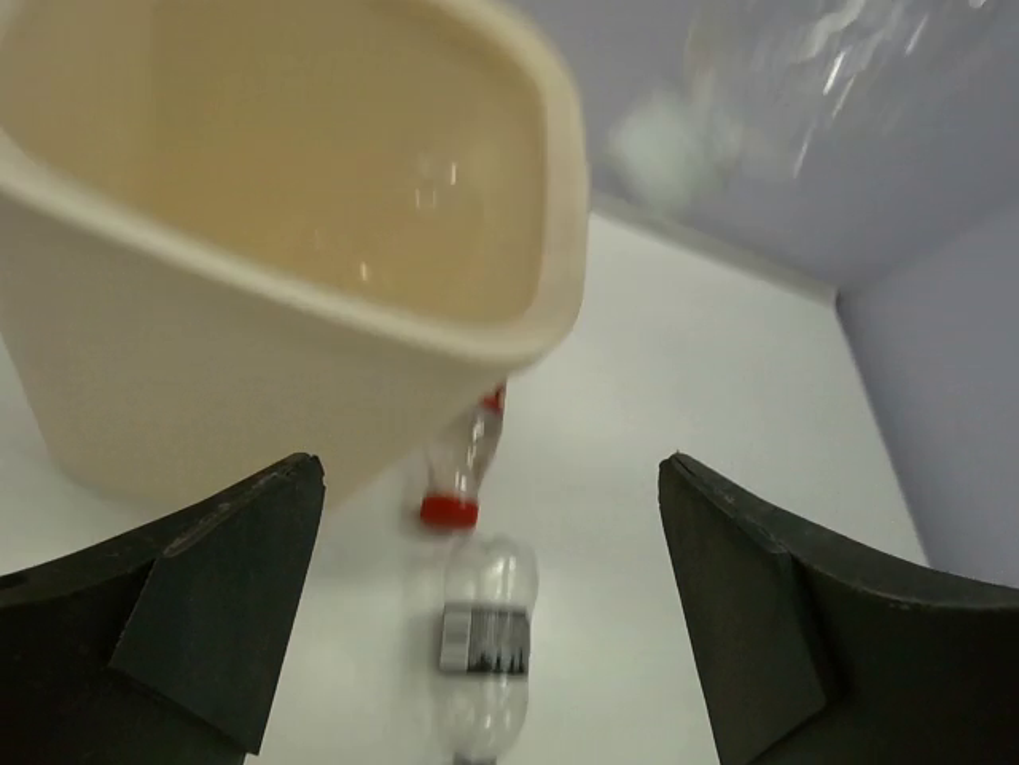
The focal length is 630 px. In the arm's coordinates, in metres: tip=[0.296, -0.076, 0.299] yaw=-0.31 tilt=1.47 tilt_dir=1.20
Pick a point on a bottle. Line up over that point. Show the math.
Bottle: at (489, 572)
Where the gripper would land: (263, 649)
Offset right in the image ≈ 0.127 m
Offset up in the image ≈ 0.052 m
Image right, in the arm's axes = (cos(yaw), sin(yaw)) = (cos(-0.31), sin(-0.31)) = (0.952, -0.305)
Image up, in the arm's axes = (-sin(yaw), cos(yaw)) = (0.305, 0.952)
Move = offset right × image right + offset up × image up = 0.127 × (0.952, -0.305) + 0.052 × (0.305, 0.952) = (0.137, 0.011) m
Target = tip + move = (0.296, -0.076) + (0.137, 0.011) = (0.433, -0.065) m
Distance to move = √(0.137² + 0.011²) = 0.137 m
Lined up before moving (within 0.02 m)? 0.137 ≥ 0.02, so no
